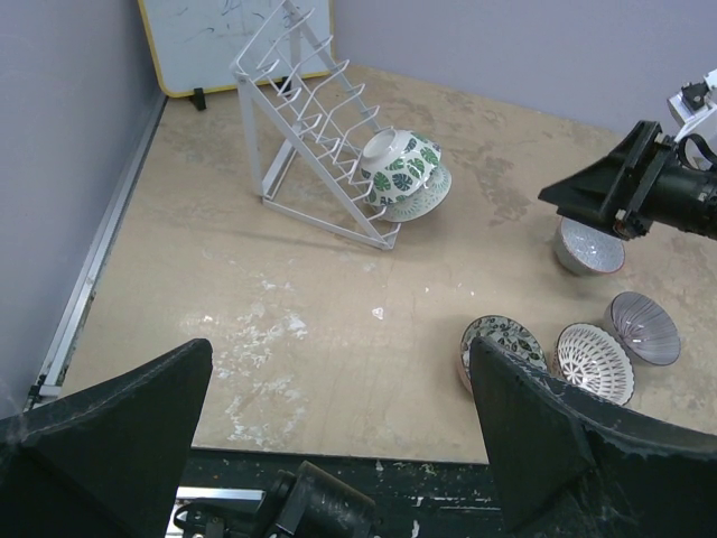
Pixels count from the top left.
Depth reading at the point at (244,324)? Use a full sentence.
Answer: The camera sees the point at (244,324) at a depth of 20.6 in.
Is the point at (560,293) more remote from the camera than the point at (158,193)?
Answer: Yes.
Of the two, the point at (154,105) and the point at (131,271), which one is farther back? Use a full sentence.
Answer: Out of the point at (154,105) and the point at (131,271), the one further from the camera is the point at (154,105).
